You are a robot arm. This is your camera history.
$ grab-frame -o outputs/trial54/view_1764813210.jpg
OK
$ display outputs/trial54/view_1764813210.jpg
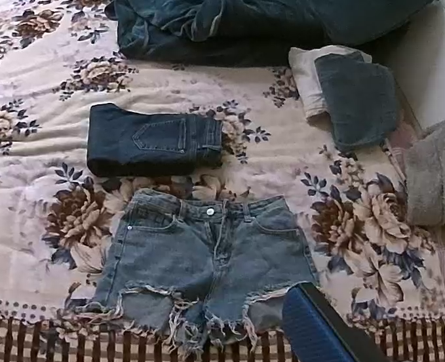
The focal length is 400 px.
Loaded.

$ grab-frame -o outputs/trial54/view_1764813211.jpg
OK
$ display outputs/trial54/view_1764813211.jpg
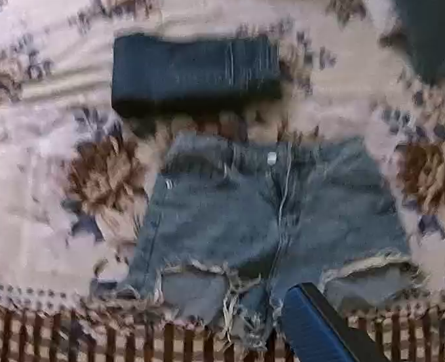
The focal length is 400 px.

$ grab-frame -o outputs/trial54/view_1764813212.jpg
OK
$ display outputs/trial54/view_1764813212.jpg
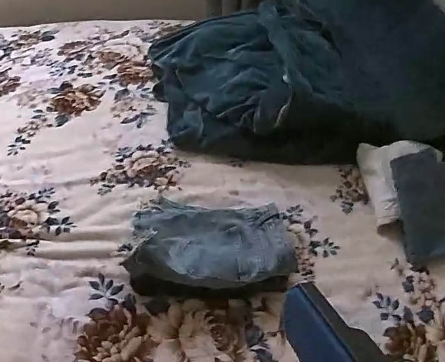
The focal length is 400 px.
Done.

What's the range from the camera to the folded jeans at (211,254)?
573 millimetres
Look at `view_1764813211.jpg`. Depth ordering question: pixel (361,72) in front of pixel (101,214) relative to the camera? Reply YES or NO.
NO
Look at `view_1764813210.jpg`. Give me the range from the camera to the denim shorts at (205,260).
611 millimetres
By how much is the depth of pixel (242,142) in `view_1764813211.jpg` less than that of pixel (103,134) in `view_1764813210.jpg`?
198 millimetres
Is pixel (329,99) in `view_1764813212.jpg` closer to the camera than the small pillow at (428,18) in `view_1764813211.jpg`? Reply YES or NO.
NO
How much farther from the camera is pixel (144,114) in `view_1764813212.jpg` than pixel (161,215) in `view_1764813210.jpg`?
224 millimetres
